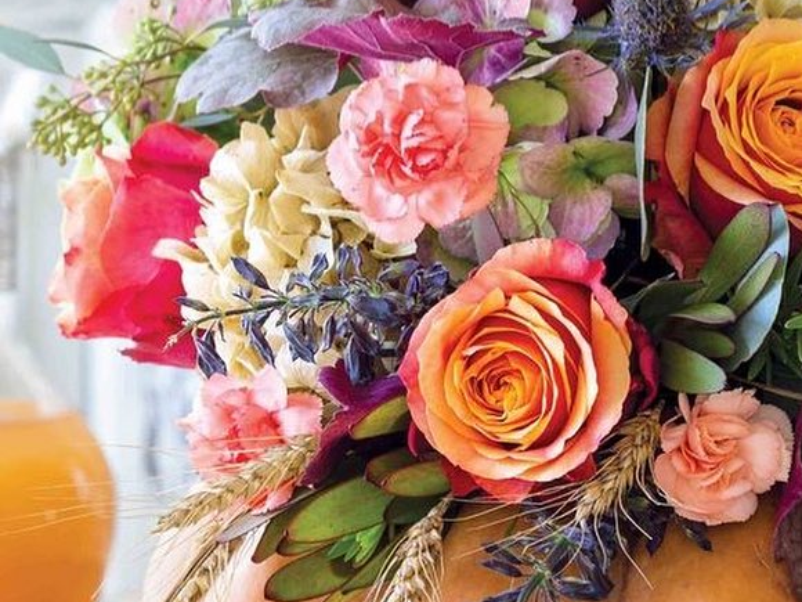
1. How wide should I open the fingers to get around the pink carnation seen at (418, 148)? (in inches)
About 2.0 in.
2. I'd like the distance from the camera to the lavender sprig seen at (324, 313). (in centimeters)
About 92.9 cm.
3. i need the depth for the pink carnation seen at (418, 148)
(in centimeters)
About 90.3 cm.
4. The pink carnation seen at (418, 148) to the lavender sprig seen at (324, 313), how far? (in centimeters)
About 6.3 cm.
